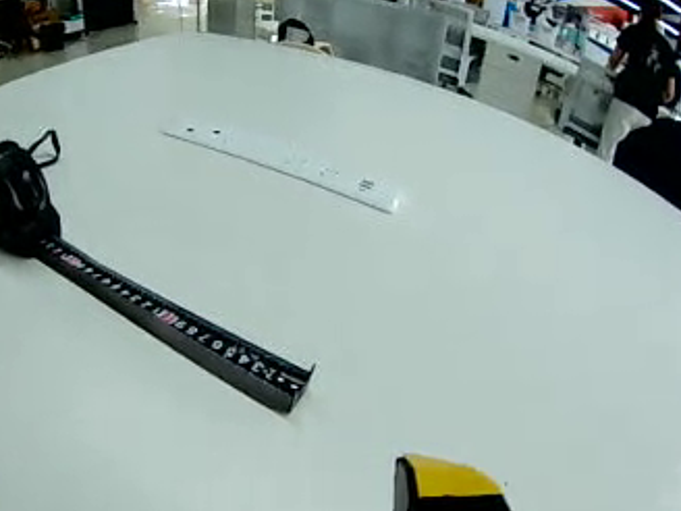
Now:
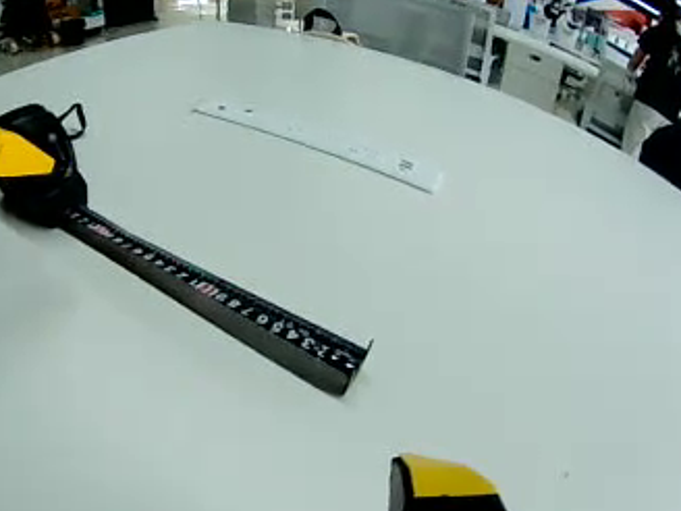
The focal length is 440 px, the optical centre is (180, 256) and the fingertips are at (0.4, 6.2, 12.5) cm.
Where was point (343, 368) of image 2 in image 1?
[288, 390]
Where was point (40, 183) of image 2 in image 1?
[17, 217]
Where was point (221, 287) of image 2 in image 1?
[180, 315]
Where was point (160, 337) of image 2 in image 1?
[125, 362]
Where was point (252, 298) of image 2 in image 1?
[208, 325]
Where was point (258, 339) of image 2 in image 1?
[213, 363]
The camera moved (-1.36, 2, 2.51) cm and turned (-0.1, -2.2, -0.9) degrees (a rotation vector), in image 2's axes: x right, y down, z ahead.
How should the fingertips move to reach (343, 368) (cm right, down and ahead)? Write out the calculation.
In image 1: (288, 390)
Lens distortion: too large to triangulate
Estimated depth ≈ 20.9 cm
Right of the camera ≈ 8.4 cm
Down from the camera ≈ 5.8 cm
Offset = (right, down, depth) − fingertips = (8.4, 5.8, 20.9) − (0.4, 6.2, 12.5) = (8.0, -0.4, 8.4) cm
Between the fingers? no
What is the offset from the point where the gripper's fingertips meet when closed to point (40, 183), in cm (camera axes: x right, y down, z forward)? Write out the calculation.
In image 1: (17, 217)
Lens distortion: small
Without the rotation = (17, 217) rotated by (0.1, 2.2, 0.9) degrees = (37, 214)
Parallax in y = 214 − 183 = 31 px
Pixels from centre = 214 − 256 = -42 px
Depth = (focal length × move down − pixels from centre × move ahead) / parallax = (440 × 2 − (-42) × 2.51) / 31 = (880 − (-105.42)) / 31 = 985.42 / 31 = 31.8 cm
Right of the camera ≈ -10.6 cm
Down from the camera ≈ -5.5 cm
Offset = (right, down, depth) − fingertips = (-10.6, -5.5, 31.8) − (0.4, 6.2, 12.5) = (-11.0, -11.7, 19.3) cm
Between the fingers? no
